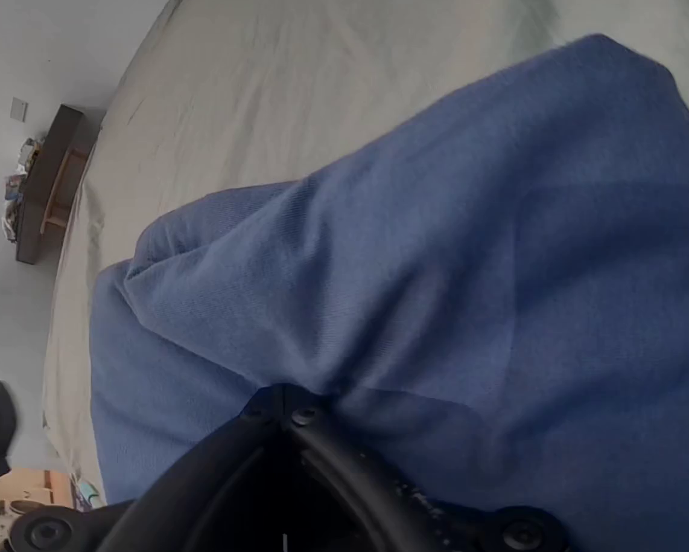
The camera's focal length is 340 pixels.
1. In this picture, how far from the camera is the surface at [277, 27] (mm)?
About 194 mm
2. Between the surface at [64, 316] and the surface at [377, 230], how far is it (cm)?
About 76.2 cm
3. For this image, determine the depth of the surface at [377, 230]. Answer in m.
About 0.094 m
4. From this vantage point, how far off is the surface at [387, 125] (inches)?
About 4.6 in
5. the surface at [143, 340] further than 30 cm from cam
No
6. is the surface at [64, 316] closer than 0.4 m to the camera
No
